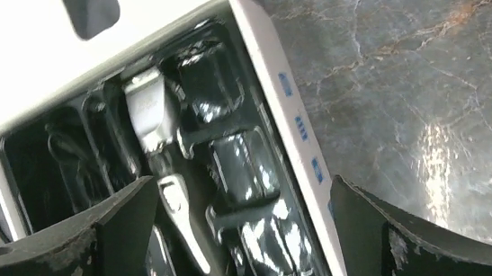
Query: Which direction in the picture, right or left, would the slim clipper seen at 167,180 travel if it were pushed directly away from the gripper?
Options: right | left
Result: left
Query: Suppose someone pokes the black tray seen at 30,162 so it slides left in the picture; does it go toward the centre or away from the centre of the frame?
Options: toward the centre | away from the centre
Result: away from the centre
